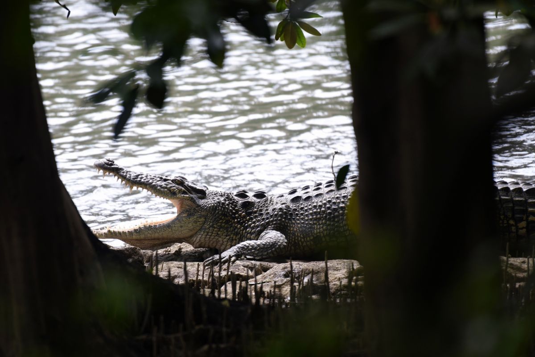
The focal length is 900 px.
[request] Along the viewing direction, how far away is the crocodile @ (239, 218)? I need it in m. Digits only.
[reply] 3.55
